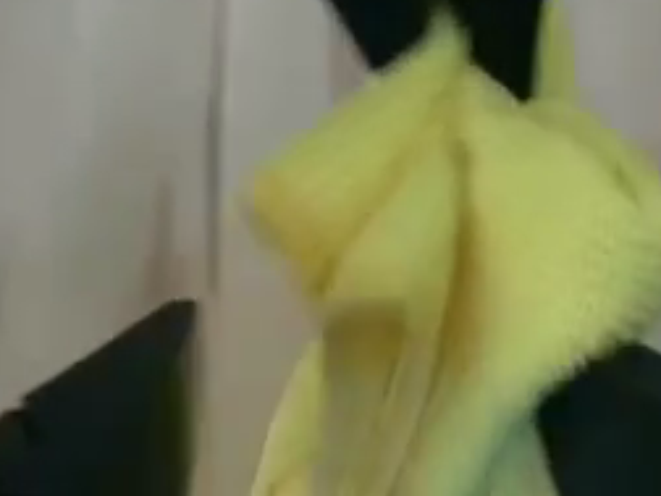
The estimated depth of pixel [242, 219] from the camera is 9.0 in.
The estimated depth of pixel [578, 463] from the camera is 3.7 in.
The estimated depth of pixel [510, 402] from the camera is 3.7 in.
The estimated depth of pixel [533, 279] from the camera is 3.8 in.
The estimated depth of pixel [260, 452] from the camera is 8.2 in.
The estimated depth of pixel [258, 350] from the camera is 8.6 in.
